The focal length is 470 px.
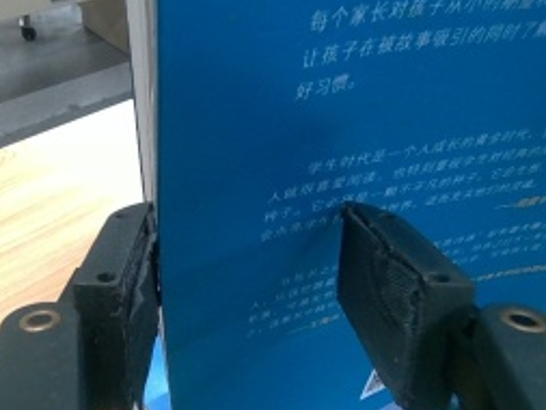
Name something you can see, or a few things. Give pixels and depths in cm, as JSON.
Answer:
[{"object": "cover", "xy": [236, 141], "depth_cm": 8.3}]

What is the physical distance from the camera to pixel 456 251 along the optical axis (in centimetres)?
17.4

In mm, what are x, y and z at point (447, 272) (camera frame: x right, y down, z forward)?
(27, 11, 77)

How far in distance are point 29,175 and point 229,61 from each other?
0.401 metres

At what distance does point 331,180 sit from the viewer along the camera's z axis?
0.101 m

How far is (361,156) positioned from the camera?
0.101 m

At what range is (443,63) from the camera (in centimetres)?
11.7

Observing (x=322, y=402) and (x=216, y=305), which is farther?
(x=322, y=402)

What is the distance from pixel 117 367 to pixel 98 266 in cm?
1.6

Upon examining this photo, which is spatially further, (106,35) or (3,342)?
(106,35)

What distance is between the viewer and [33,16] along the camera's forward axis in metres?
2.037

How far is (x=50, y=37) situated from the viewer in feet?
6.238

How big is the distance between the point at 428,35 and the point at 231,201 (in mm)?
58

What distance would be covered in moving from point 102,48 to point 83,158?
5.410 ft

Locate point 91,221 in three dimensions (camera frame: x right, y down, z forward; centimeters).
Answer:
(-15.2, 1.4, 37.6)

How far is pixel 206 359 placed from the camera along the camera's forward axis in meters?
0.133

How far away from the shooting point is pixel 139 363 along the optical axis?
7.8cm

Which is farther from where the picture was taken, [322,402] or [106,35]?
[106,35]
